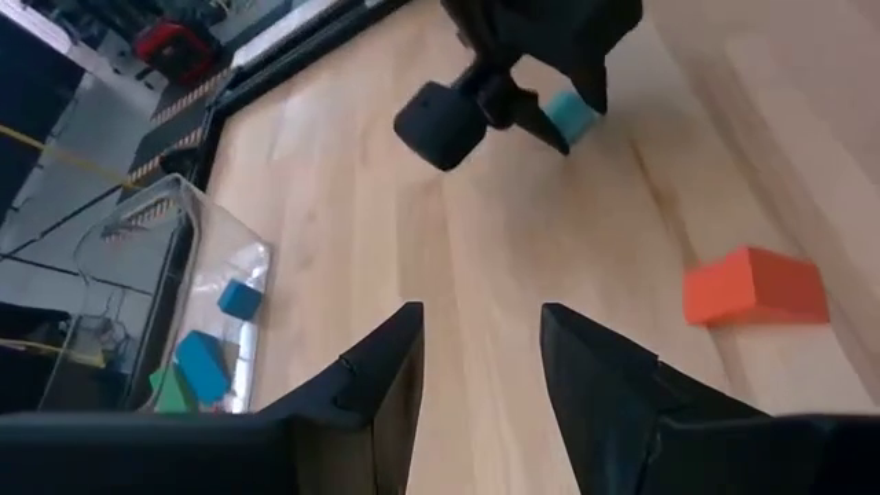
Tool tip moves 14 cm along its heading. Still short of the cyan block at pixel column 239, row 300 afterwards? Yes or no?
Yes
Relative to the gripper's current aim, how far over and up or down is the green block at pixel column 175, row 400 in centimetres? Use a full sentence.
The alignment correction needed for the green block at pixel column 175, row 400 in the end effector's frame is 25.1 cm left and 20.3 cm down.
left/right distance from the fingertips to the cyan block at pixel column 239, row 300
Give it in centimetres. Use a full sentence.
The lateral offset of the cyan block at pixel column 239, row 300 from the gripper fingertips is 19.9 cm left.
What forward advance puts the fingertips level with the green block at pixel column 175, row 400 in centimetres? Use a full sentence.
For the fingertips to be even with the green block at pixel column 175, row 400, the arm must advance 22.8 cm.
Camera-to-blue half-round block at pixel column 569, row 112 range in centimetres? Use a full sentence.
Along the camera's viewing axis, the blue half-round block at pixel column 569, row 112 is 30.9 cm out.
